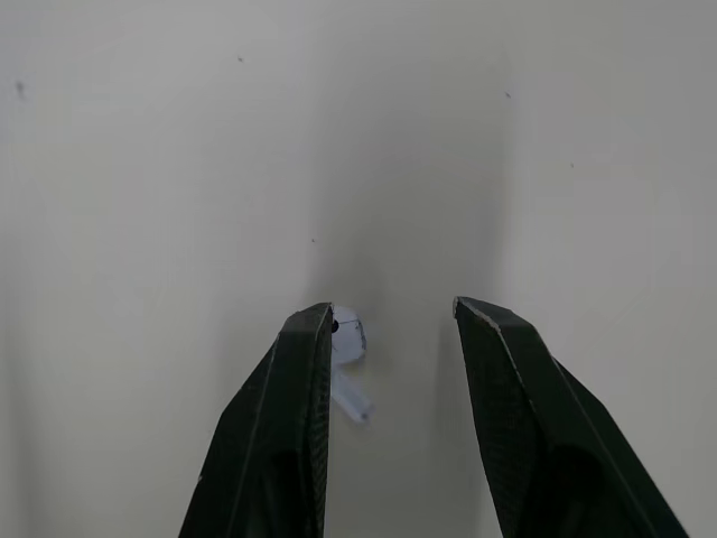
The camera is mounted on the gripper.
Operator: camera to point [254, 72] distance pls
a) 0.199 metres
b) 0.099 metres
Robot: b
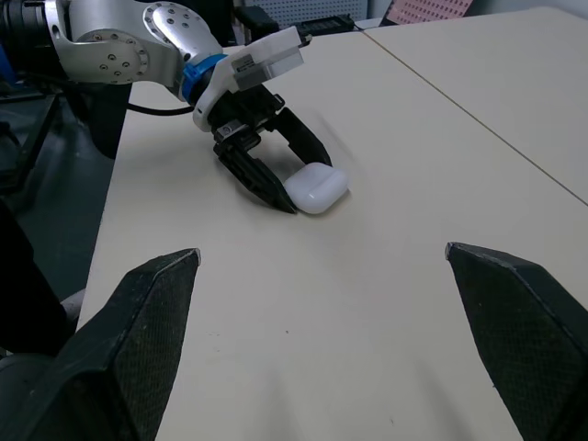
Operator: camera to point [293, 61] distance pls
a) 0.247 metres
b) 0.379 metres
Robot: a
